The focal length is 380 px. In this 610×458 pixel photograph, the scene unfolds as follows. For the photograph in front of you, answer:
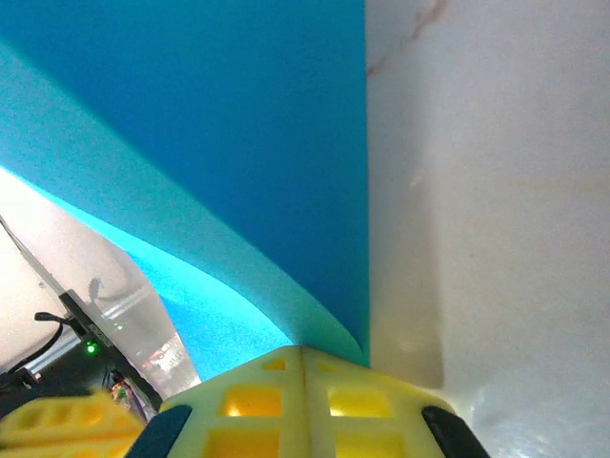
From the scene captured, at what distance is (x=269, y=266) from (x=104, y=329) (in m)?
0.388

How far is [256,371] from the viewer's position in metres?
0.076

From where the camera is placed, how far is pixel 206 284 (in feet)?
0.367

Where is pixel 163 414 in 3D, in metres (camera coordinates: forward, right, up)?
(0.061, -0.023, -0.030)

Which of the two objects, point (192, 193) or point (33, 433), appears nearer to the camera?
point (192, 193)

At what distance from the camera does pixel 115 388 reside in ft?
1.376

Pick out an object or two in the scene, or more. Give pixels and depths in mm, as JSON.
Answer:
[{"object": "paper", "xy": [239, 143], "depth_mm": 74}]

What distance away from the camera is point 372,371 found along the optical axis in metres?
0.076

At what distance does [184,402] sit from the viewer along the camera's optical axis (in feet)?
0.212

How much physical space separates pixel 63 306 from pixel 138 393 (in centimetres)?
15.4

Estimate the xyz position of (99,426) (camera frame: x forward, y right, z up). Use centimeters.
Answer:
(17.2, -9.5, -9.2)

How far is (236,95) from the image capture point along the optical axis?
0.071 m

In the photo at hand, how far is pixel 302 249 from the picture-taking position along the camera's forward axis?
0.263 ft

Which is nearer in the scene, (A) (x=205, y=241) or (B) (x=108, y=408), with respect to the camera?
(A) (x=205, y=241)

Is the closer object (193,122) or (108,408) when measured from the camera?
(193,122)

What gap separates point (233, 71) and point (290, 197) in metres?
0.026

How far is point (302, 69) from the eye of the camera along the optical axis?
2.65 inches

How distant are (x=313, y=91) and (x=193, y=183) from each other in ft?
0.103
